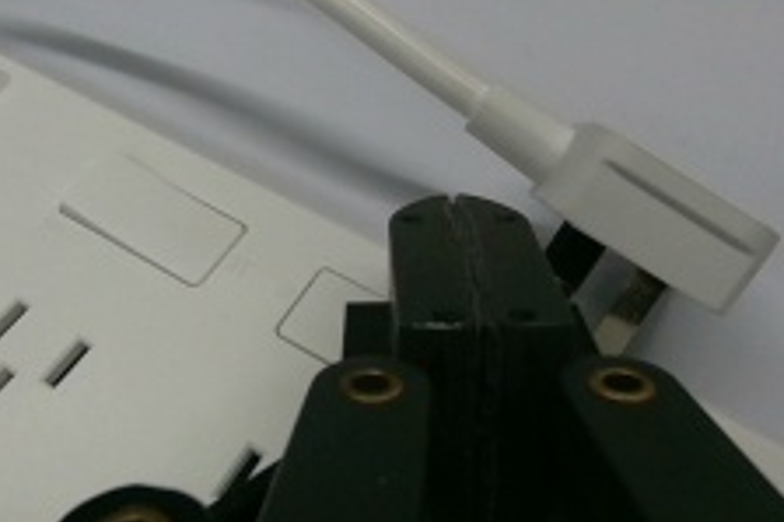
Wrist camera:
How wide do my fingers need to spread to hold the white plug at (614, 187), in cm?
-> 1.5 centimeters
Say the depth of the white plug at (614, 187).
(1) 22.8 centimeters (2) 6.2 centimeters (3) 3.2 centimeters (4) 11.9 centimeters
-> (4) 11.9 centimeters
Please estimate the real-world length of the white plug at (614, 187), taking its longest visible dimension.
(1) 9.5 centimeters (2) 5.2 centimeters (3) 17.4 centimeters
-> (2) 5.2 centimeters
